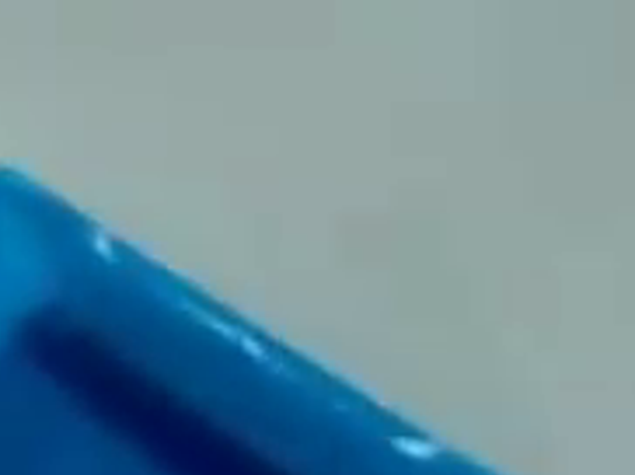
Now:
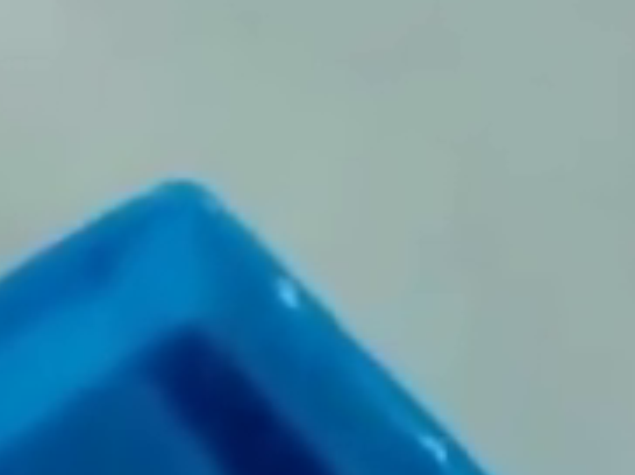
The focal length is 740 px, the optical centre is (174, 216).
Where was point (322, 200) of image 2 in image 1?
[154, 170]
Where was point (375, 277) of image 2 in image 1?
[211, 227]
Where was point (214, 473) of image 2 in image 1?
[92, 425]
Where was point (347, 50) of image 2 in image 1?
[162, 35]
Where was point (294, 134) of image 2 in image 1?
[122, 118]
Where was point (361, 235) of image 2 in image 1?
[193, 193]
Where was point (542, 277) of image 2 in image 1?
[371, 194]
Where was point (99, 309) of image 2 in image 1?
out of view
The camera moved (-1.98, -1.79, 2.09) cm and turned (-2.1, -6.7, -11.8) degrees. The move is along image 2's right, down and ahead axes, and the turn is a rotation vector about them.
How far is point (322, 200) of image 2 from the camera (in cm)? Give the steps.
Match in image 1: (154, 170)
Lens distortion: small
With the camera's turn undone = (154, 170) rotated by (2.1, 6.7, 11.8) degrees = (253, 148)
Parallax in x = 253 - 322 = -69 px
Pixels from centre = 253 - 174 = 79 px
Depth = (focal length * move right - pixels from centre * move ahead) / parallax = (740 * (-1.98) - 79 * 2.09) / (-69) = (-1465.2 - 165.11) / (-69) = -1630.31 / (-69) = 23.6 cm
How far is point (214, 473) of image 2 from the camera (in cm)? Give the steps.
Match in image 1: (92, 425)
Lens distortion: too large to triangulate
Depth ~ 17.6 cm
